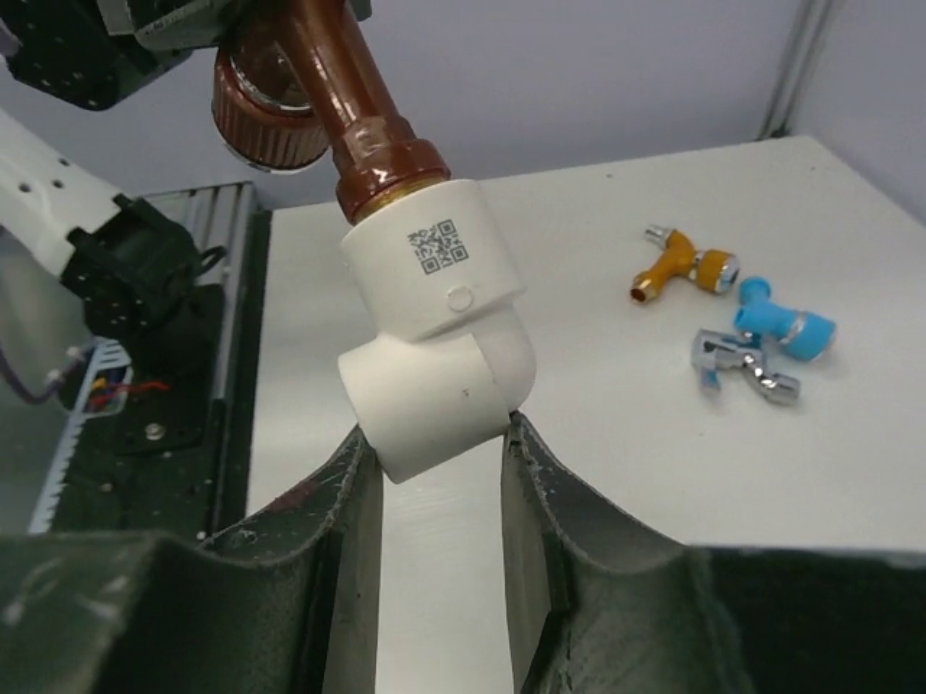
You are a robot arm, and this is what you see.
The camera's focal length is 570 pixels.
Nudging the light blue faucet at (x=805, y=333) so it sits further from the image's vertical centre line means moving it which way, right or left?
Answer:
right
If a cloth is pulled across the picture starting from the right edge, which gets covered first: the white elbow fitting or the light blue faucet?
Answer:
the light blue faucet
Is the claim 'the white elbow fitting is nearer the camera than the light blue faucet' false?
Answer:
no
